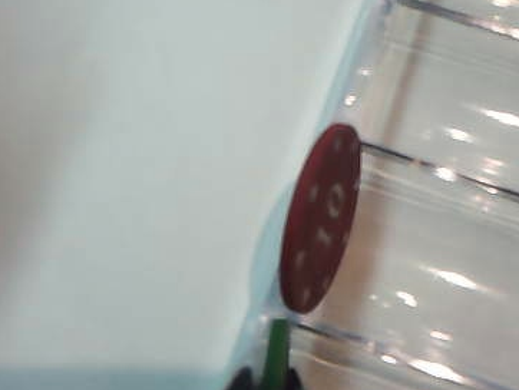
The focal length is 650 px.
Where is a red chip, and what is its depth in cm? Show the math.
Pixel: (320, 218)
Opposite edges: (296, 311), (343, 125)
Apparent span = sqrt((343 - 296)^2 + (311 - 125)^2) = 192 px
Physical span ≈ 3.6 cm
Distance = focal length * physical span / apparent span = 650 * 3.6 / 192 = 12.2 cm
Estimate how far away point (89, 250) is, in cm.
14.6
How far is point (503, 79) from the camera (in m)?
0.17
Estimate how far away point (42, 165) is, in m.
0.15
